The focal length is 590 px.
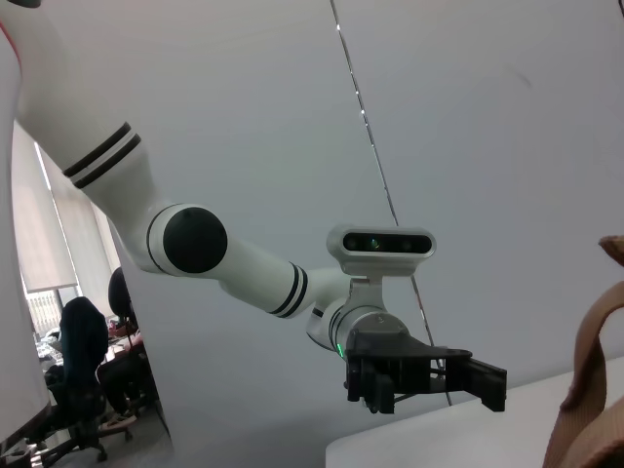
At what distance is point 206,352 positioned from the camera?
85.6 cm

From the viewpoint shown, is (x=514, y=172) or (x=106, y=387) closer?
(x=514, y=172)

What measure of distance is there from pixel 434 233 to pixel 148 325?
43.2 cm

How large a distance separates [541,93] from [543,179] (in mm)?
122

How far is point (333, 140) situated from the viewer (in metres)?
0.84

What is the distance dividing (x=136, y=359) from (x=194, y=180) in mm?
3933

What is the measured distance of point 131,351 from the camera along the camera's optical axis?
4.46 m

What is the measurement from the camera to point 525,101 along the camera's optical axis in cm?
83.8

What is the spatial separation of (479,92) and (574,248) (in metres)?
0.26

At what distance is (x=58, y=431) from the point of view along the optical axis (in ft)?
12.30

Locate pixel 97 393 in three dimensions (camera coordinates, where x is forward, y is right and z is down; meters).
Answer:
(3.923, -1.459, 1.041)

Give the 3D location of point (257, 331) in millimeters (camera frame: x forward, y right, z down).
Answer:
(856, -88, 140)

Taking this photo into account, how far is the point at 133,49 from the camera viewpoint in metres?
0.83

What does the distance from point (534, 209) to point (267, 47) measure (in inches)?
17.43

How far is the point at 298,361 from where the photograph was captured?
859mm

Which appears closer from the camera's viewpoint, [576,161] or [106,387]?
[576,161]

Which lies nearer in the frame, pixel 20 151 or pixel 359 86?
pixel 359 86

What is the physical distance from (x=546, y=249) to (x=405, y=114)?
0.915 ft

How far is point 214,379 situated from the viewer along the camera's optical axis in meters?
0.86

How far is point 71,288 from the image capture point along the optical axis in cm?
458.9

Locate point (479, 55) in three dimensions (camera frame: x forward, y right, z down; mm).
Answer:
(835, 225, -253)
